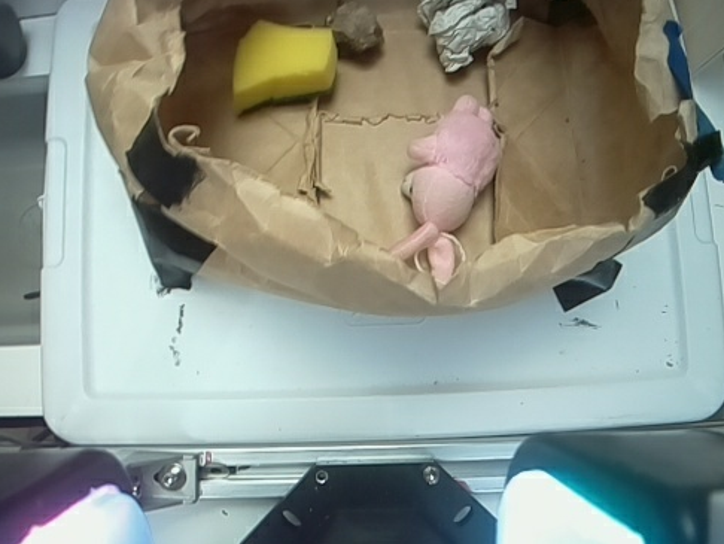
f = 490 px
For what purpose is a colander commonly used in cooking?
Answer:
A colander is commonly used to drain liquid from foods such as pasta or rinsed vegetables.
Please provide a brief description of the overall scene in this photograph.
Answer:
An open brown paper bag, secured with pieces of dark tape, rests on a pale plastic lid or tray and contains several small items. Parts of the robotic gripper are visible along the lower edge of the image.
Find the depth of the sponge at pixel (285, 63). (Unit: mm) No need to be exact.
Answer:
272 mm
What's farther from the viewpoint: pixel (206, 424) or pixel (326, 298)?
Answer:
Pixel (206, 424)
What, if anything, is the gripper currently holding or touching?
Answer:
The gripper does not appear to be holding anything.
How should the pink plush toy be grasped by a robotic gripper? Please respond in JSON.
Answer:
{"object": "pink plush toy", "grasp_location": "middle of the body", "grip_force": "gentle to moderate", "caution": "avoid catching the surrounding paper while lifting"}
Which is further into the scene, the rock at pixel (358, 29) or pixel (489, 288)?
Answer:
The rock at pixel (358, 29)
